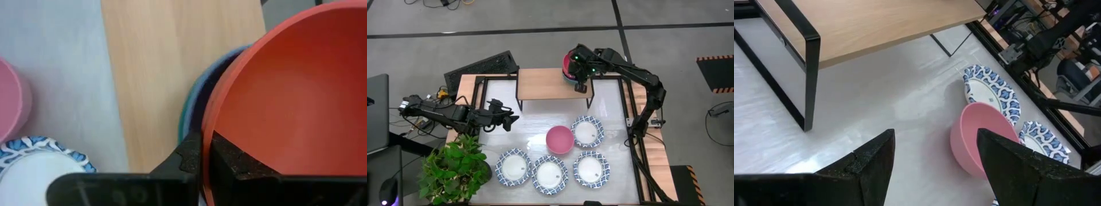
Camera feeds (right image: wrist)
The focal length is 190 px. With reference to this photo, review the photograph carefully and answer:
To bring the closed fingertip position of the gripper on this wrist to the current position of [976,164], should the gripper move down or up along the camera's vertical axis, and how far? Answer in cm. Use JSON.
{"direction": "down", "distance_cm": 7.6}

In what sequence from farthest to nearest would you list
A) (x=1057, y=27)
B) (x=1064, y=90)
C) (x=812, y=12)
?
1. (x=1064, y=90)
2. (x=1057, y=27)
3. (x=812, y=12)

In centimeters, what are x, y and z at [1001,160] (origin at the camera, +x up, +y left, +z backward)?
(-2.3, -3.5, -7.9)

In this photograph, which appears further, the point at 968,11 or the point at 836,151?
the point at 968,11

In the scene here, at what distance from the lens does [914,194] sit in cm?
30.0

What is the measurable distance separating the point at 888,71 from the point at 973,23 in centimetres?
50.9

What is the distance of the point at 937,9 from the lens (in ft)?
1.056

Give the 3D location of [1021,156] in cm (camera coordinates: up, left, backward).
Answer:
(-1.9, -3.9, -6.9)

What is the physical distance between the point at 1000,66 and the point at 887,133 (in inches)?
26.60

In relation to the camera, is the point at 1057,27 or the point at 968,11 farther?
the point at 1057,27

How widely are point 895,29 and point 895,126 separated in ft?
0.570

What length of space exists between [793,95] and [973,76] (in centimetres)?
42.3

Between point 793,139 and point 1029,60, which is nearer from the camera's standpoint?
point 793,139

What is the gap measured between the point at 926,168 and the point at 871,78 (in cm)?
20.2

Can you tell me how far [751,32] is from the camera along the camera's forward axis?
30.0cm

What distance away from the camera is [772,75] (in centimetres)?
28.2

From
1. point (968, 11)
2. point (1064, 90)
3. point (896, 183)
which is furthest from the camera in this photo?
point (1064, 90)

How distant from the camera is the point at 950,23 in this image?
1.053ft

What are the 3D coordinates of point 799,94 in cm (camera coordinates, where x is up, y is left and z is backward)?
(1.7, 18.7, -28.9)

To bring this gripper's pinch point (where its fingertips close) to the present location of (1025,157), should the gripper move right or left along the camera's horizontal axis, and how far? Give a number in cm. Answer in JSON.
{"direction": "right", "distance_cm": 2.9}

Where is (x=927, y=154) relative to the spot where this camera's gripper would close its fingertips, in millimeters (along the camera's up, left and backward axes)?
(-73, -4, -238)

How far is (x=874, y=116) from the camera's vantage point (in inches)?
13.20

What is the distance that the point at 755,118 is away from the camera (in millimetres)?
247

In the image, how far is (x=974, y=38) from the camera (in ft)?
2.253

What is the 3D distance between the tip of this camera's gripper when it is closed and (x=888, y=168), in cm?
3.4

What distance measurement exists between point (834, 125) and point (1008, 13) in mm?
3042

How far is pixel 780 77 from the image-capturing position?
287mm
